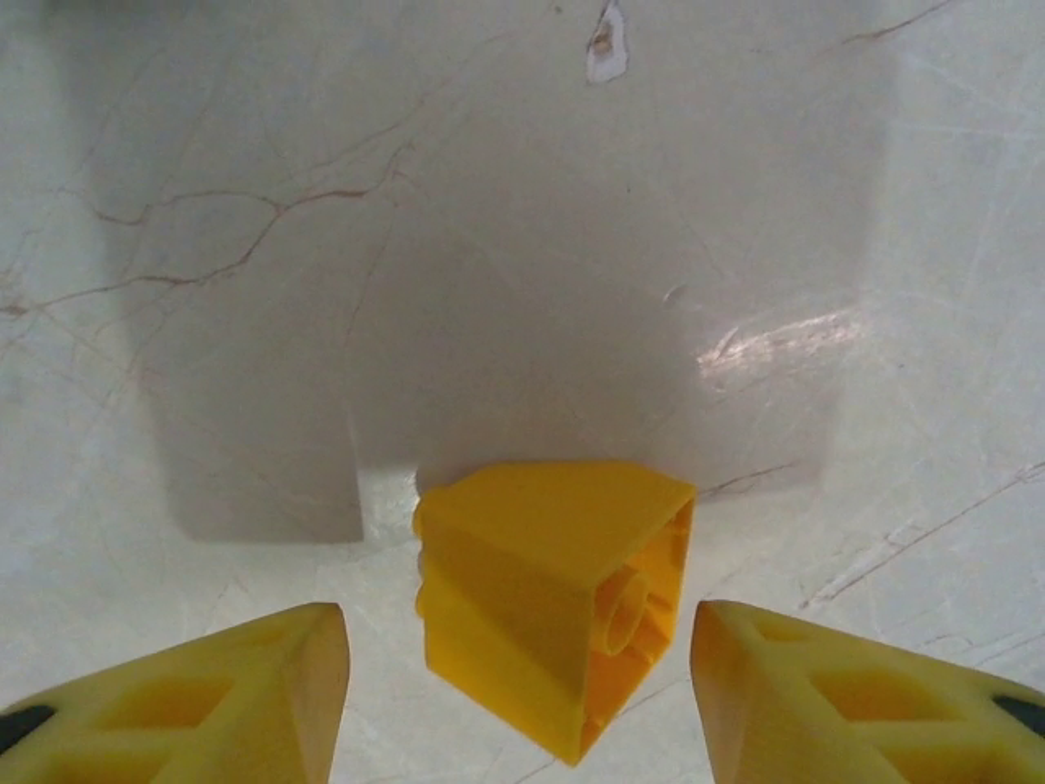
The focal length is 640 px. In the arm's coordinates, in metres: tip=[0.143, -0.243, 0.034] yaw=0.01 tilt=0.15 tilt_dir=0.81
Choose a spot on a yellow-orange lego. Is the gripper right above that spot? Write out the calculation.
Yellow-orange lego: pixel (554, 596)
Where the gripper would land: (518, 636)
Error right in the picture ≈ 0.003 m
Error up in the picture ≈ 0.014 m
Picture right, in the arm's axes = (cos(yaw), sin(yaw)) = (cos(0.01), sin(0.01)) = (1.000, 0.010)
Picture up, in the arm's axes = (-sin(yaw), cos(yaw)) = (-0.010, 1.000)
Move = error right × picture right + error up × picture up = 0.003 × (1.000, 0.010) + 0.014 × (-0.010, 1.000) = (0.003, 0.014) m
New position = tip + move = (0.143, -0.243) + (0.003, 0.014) = (0.146, -0.229) m
Distance to move = √(0.003² + 0.014²) = 0.014 m
Lined up (within 0.02 m)? 0.014 < 0.02, so yes
